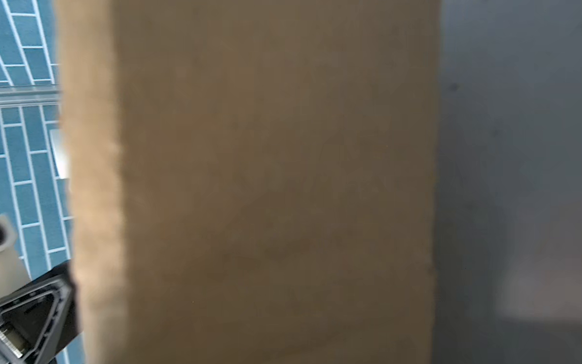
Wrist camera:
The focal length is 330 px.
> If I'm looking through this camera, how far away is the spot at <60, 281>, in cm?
The spot at <60, 281> has a depth from the camera of 25 centimeters.
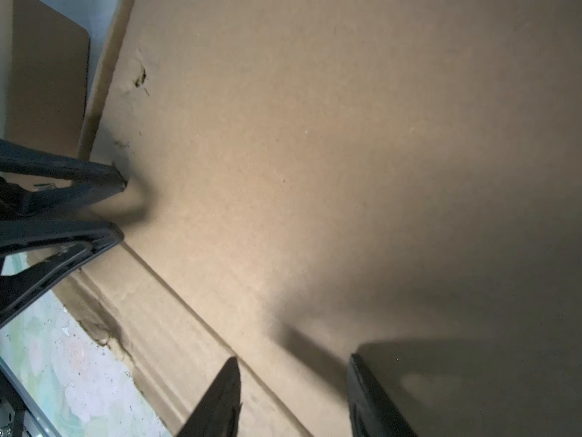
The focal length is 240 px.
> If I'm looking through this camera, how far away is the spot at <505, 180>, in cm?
The spot at <505, 180> has a depth from the camera of 7 centimeters.
